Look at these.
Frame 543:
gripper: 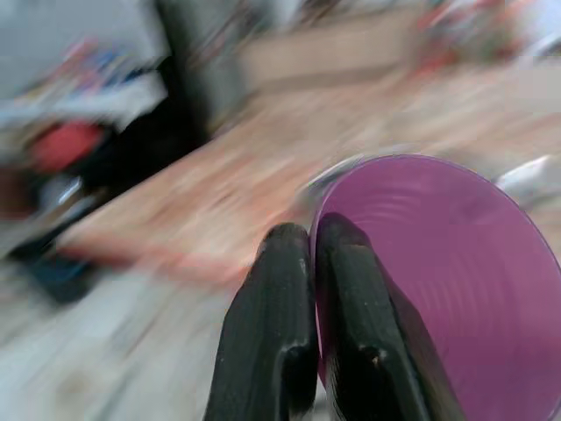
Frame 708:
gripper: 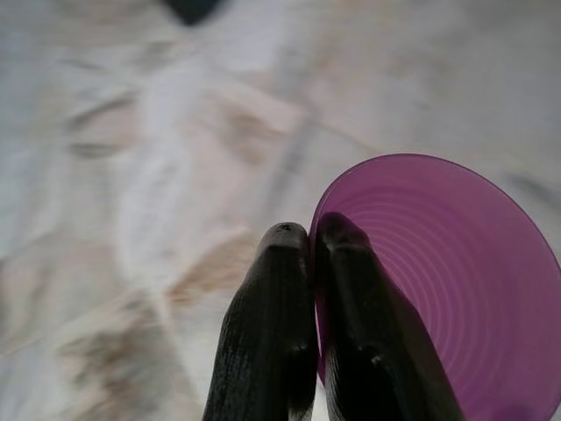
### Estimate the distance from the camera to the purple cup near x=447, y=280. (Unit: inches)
~5.3 inches

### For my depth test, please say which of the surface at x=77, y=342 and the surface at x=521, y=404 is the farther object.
The surface at x=77, y=342

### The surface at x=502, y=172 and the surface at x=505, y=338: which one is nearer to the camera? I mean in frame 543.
The surface at x=505, y=338

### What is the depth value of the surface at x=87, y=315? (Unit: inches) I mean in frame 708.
~37.8 inches

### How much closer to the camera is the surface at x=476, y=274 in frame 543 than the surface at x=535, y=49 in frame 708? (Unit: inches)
28.2 inches

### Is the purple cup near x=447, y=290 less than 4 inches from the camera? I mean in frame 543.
No

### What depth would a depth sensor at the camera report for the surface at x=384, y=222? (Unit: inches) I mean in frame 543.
~5.0 inches

